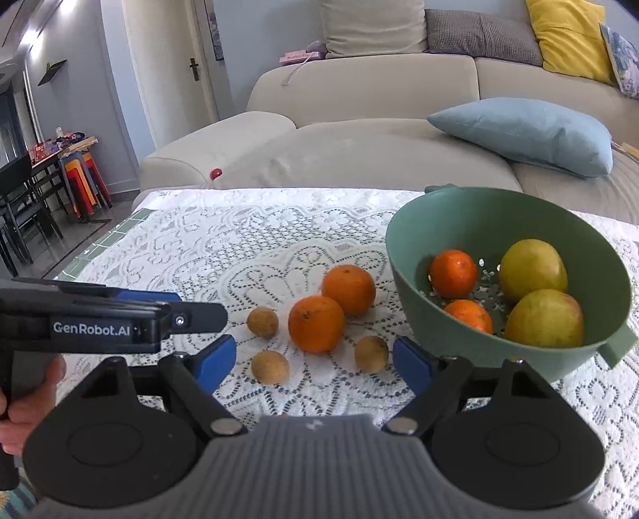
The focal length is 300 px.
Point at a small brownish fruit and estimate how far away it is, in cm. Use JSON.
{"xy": [269, 366], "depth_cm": 20.6}
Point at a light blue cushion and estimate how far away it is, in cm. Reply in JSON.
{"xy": [544, 134], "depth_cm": 42.7}
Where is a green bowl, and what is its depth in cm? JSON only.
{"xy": [480, 222], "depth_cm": 26.0}
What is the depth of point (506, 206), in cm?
24.3
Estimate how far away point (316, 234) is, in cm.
38.4
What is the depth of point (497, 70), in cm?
78.6
